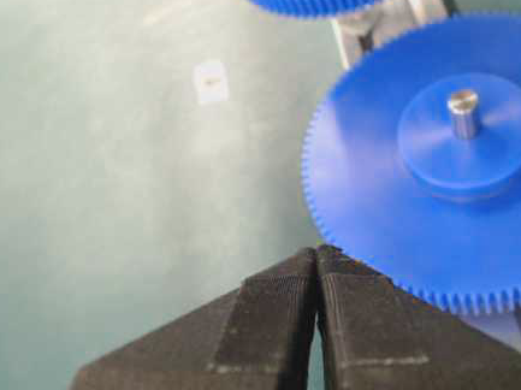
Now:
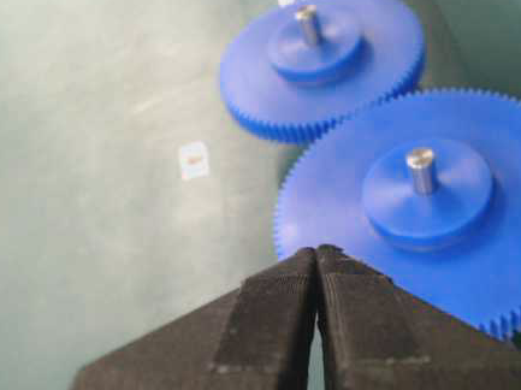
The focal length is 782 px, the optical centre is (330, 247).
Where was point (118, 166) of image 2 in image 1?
[131, 87]
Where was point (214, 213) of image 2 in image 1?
[235, 142]
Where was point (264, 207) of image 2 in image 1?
[288, 137]
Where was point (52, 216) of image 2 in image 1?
[64, 142]
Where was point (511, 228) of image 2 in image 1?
out of view
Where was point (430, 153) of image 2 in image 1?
[473, 96]
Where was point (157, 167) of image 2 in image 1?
[172, 89]
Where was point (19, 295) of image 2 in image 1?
[36, 229]
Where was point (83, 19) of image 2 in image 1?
out of view
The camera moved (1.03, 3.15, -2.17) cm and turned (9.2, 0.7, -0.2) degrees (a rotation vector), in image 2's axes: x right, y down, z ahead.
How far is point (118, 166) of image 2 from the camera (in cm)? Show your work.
In image 1: (131, 87)
Lens distortion: small
Corrected for the turn = (131, 87) rotated by (-9.2, -0.7, 0.2) degrees = (125, 214)
Parallax in y = 214 - 166 = 48 px
Pixels from centre = 214 - 247 = -33 px
Depth = (focal length × move down - pixels from centre × move ahead) / parallax = (782 × 3.15 - (-33) × (-2.17)) / 48 = (2463.3 - 71.61) / 48 = 2391.69 / 48 = 49.8 cm
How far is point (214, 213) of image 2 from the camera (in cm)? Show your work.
In image 1: (235, 142)
Lens distortion: small
Corrected for the turn = (235, 142) rotated by (-9.2, -0.7, 0.2) degrees = (226, 268)
Parallax in y = 268 - 213 = 55 px
Pixels from centre = 268 - 247 = 21 px
Depth = (focal length × move down - pixels from centre × move ahead) / parallax = (782 × 3.15 - 21 × (-2.17)) / 55 = (2463.3 - (-45.57)) / 55 = 2508.87 / 55 = 45.6 cm
